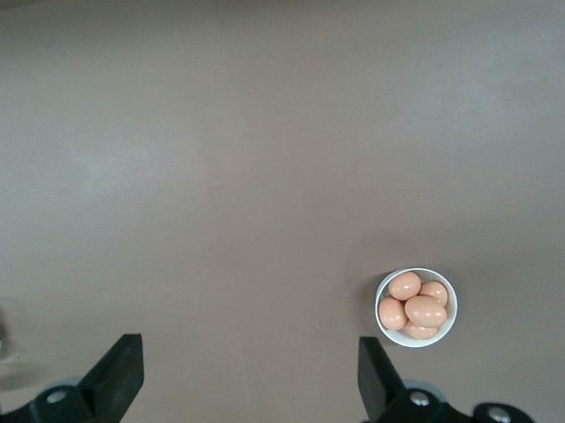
[INFO] jaw tips to the egg at (405, 285) forward along the gripper's axis: 34.9 centimeters
[INFO] the white bowl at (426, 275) sideways correction: 23.4 centimeters to the right
[INFO] forward reach from the gripper tips to the white bowl: 37.0 centimeters
[INFO] sideways move to the egg at (405, 285): 19.5 centimeters to the right
